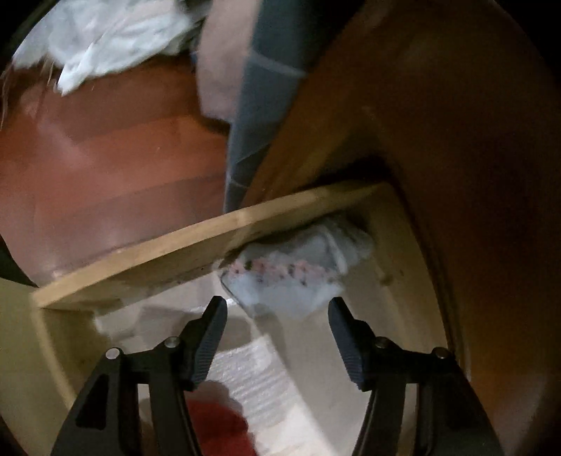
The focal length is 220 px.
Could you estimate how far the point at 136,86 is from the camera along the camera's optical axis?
1.526ft

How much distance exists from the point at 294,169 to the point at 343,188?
4.7cm

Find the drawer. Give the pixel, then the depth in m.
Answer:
(196, 246), 0.120 m

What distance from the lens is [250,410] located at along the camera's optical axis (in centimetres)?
14.9

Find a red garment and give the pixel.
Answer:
(217, 424)

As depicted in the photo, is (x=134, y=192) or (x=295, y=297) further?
(x=134, y=192)

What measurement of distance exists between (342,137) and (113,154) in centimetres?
56.1

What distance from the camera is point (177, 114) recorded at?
19.52 inches

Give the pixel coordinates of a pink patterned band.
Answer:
(291, 270)

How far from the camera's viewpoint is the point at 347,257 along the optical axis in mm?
190

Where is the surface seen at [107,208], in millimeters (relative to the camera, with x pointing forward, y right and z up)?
(365, -375, 76)

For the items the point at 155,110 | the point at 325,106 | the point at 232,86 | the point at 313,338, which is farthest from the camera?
the point at 155,110

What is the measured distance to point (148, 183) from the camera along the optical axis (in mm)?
418

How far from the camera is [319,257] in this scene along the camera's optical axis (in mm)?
179

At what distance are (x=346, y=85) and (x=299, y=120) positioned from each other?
40 mm

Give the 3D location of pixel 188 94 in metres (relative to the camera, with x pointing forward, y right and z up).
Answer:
(0.532, -0.285, 0.478)

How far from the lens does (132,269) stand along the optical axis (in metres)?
0.100

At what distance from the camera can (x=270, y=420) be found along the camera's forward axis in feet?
0.495

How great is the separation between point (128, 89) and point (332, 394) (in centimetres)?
90.6

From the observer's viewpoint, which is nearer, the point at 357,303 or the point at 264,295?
the point at 264,295
